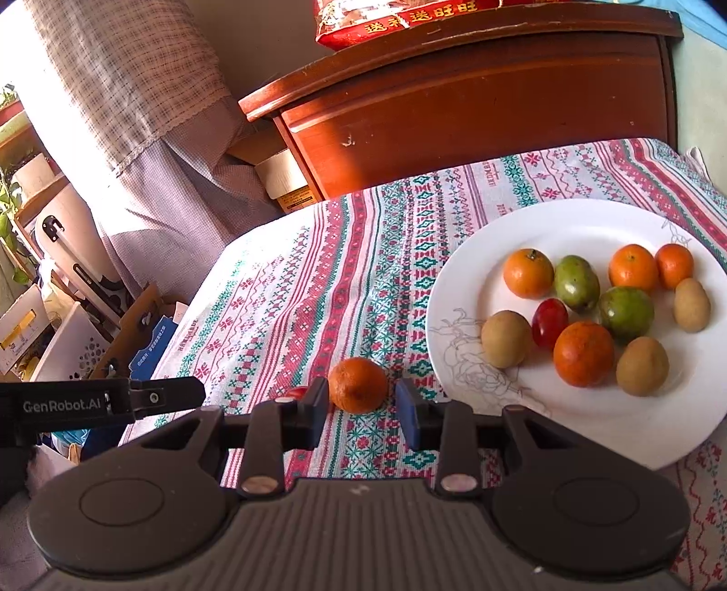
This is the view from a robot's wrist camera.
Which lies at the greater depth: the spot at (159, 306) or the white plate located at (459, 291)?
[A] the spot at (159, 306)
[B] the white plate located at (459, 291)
[A]
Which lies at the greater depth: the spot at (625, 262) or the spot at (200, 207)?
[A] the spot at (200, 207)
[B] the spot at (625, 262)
[A]
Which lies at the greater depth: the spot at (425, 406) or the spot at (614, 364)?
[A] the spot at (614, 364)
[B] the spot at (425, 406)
[A]
